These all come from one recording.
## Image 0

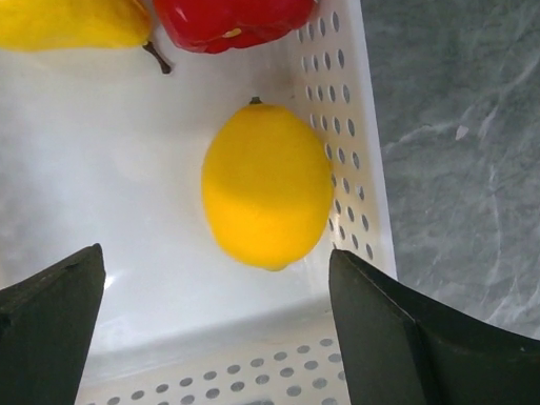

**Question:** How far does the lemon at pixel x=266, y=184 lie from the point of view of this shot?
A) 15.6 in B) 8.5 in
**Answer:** B

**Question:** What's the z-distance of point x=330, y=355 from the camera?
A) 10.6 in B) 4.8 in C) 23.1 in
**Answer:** A

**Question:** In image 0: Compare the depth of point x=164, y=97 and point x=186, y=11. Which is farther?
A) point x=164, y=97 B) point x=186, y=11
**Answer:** A

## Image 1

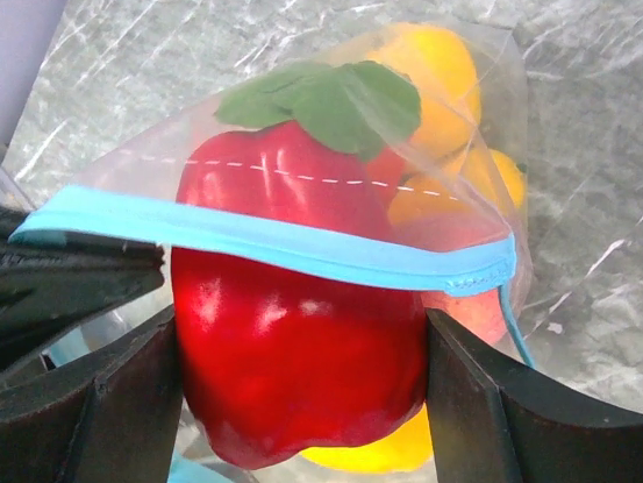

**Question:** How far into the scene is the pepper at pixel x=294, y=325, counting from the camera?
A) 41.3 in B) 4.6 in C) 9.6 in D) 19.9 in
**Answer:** B

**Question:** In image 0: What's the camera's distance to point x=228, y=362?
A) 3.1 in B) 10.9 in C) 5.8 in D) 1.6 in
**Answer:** B

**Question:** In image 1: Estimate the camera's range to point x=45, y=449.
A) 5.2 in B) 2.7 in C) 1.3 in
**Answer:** B

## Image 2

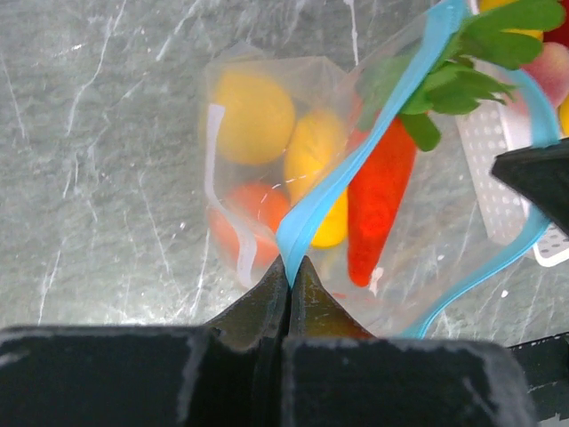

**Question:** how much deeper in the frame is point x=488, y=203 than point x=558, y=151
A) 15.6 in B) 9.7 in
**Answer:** B

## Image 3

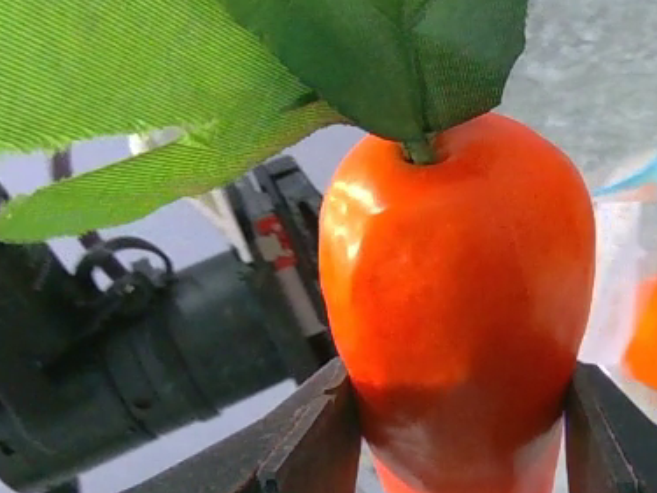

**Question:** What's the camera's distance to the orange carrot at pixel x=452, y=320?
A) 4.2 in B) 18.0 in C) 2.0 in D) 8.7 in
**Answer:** A

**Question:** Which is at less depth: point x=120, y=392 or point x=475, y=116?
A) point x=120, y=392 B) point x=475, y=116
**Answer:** B

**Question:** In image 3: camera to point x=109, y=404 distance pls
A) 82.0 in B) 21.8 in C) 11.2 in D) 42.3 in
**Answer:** C

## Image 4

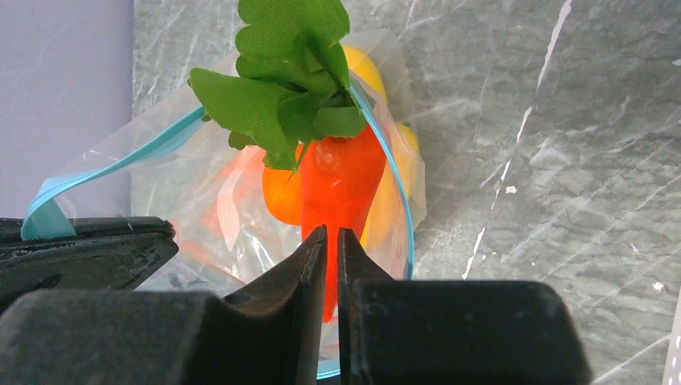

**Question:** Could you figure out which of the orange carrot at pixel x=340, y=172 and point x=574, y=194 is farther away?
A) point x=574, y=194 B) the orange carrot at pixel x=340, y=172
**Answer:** A

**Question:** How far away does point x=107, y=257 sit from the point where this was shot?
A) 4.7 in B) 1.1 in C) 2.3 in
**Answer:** A

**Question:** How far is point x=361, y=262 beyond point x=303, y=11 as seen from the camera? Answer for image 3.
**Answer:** 0.9 in

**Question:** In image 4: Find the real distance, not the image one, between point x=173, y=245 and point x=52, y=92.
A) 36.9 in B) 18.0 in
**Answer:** B

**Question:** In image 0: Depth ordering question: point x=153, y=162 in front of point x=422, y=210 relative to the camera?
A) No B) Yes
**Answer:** B

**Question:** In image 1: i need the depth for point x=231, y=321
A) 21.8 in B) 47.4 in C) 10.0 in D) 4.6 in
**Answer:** D

